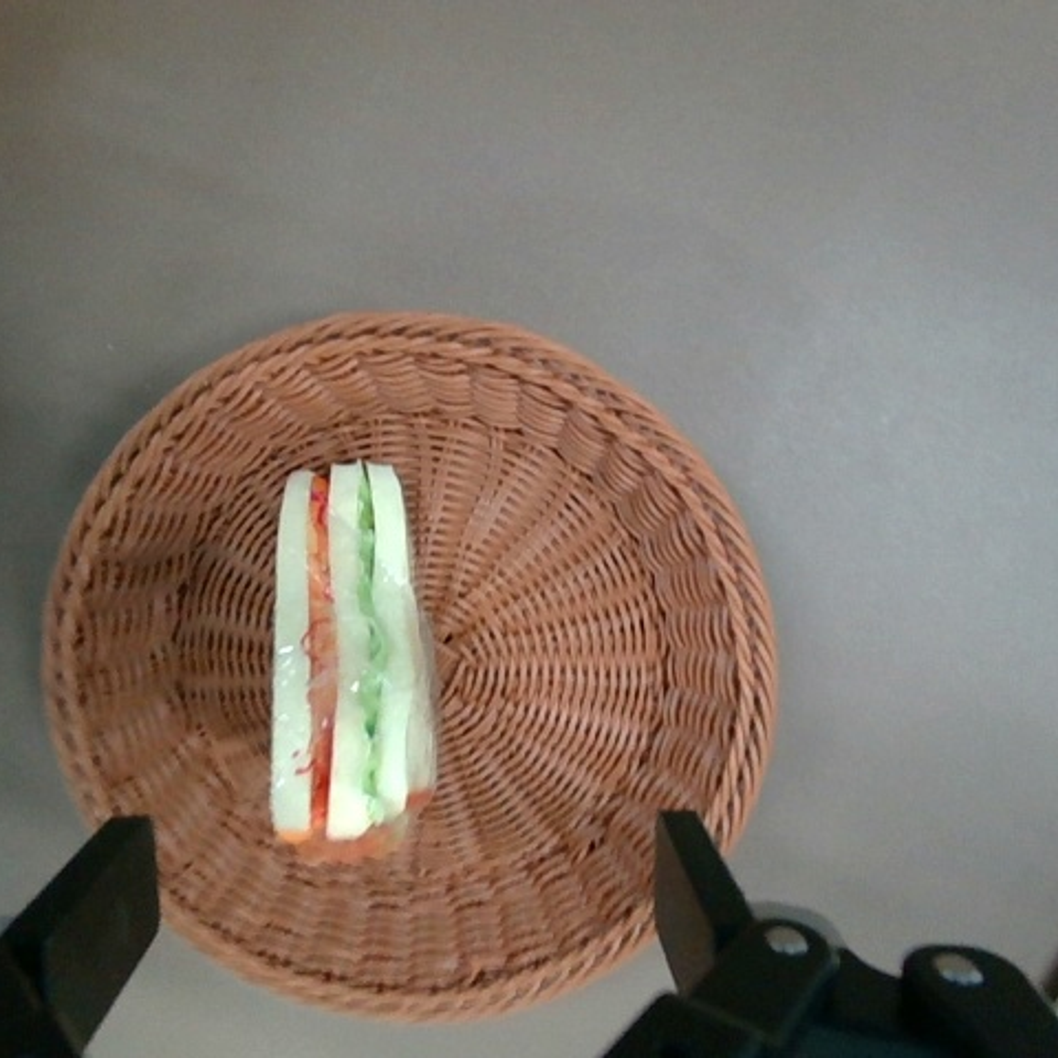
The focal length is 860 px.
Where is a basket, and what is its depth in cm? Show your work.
Pixel: (560, 664)
Edge pixels: (186, 384), (641, 943)
Size in the image = sqrt((641 - 186)^2 + (943 - 384)^2) = 721 px
Physical size: about 28.7 cm
Depth = focal length * physical size / size in the image = 860 * 28.7 / 721 = 34.2 cm
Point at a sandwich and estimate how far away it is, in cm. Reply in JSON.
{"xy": [351, 657], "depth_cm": 29.7}
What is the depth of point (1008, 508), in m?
0.377
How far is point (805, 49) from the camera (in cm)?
35.0
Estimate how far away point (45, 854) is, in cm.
41.0
